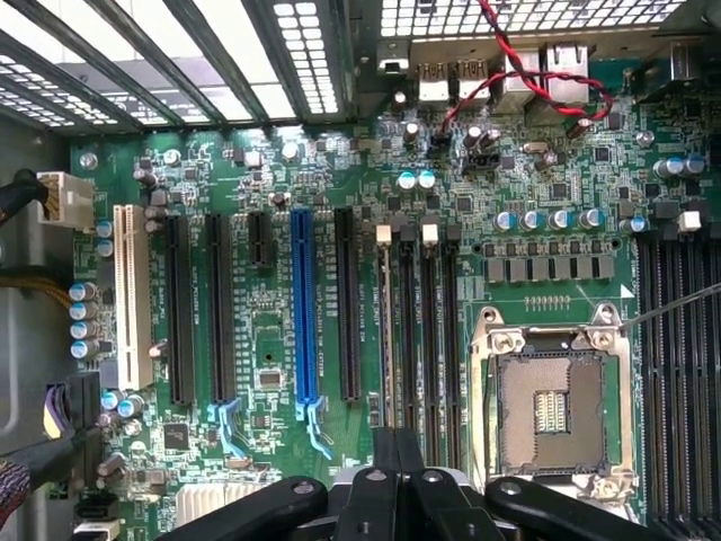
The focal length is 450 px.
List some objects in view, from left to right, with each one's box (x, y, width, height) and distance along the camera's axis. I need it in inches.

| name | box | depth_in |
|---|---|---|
| white power connector | [37, 171, 59, 59] | 7.8 |
| green motherboard | [70, 63, 649, 478] | 8.3 |
| blue cylindrical capacitor | [100, 390, 26, 20] | 8.3 |
| white expansion slot | [114, 205, 39, 185] | 8.0 |
| blue cylindrical capacitor | [117, 394, 27, 24] | 8.3 |
| black expansion slot | [164, 216, 31, 189] | 8.3 |
| black expansion slot | [205, 214, 32, 188] | 8.3 |
| black expansion slot | [247, 211, 28, 58] | 8.2 |
| blue expansion slot | [291, 209, 40, 250] | 8.1 |
| black expansion slot | [333, 207, 29, 194] | 8.2 |
| black memory slot | [399, 242, 19, 189] | 8.4 |
| black memory slot | [420, 248, 20, 216] | 8.4 |
| black memory slot | [443, 243, 19, 226] | 8.3 |
| blue cylindrical capacitor | [493, 211, 23, 21] | 8.1 |
| black expansion slot | [638, 233, 83, 306] | 8.2 |
| black memory slot | [638, 236, 30, 286] | 8.3 |
| blue cylindrical capacitor | [653, 157, 31, 22] | 8.0 |
| black memory slot | [703, 241, 18, 286] | 8.2 |

